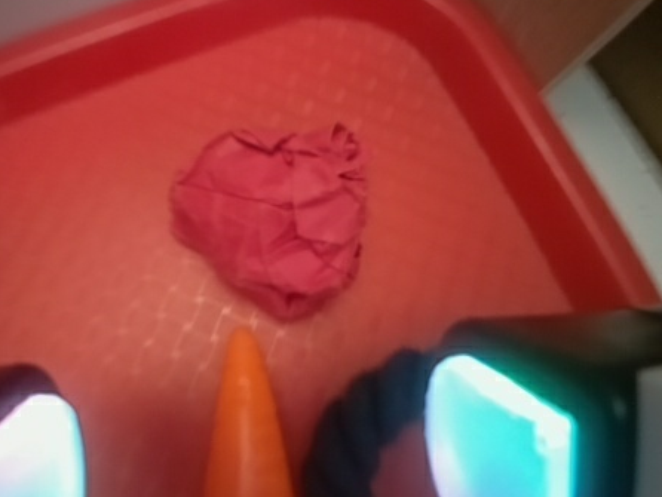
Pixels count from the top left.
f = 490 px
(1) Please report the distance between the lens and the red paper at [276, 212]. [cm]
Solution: About 10.7 cm
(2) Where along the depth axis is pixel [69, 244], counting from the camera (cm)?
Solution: About 13.4 cm
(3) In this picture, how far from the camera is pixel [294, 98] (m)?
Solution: About 0.158 m
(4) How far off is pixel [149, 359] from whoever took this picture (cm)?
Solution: About 13.1 cm
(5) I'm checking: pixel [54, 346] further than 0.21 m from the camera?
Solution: Nope
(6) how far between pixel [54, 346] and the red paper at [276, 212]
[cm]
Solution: About 7.7 cm
